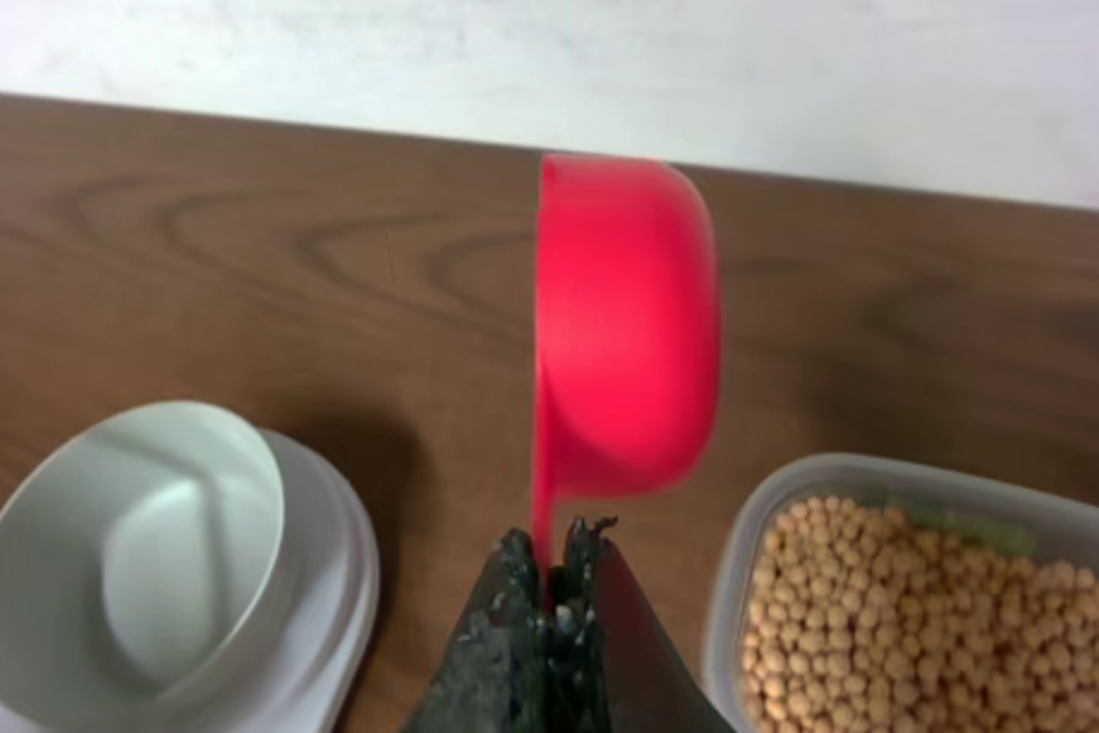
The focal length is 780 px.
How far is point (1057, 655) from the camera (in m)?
0.246
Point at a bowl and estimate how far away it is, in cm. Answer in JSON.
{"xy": [125, 578], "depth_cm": 32.3}
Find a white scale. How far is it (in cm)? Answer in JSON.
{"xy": [259, 727], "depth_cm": 29.0}
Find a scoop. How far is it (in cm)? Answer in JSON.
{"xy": [626, 288], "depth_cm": 9.8}
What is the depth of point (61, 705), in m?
0.265
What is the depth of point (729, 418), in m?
0.373
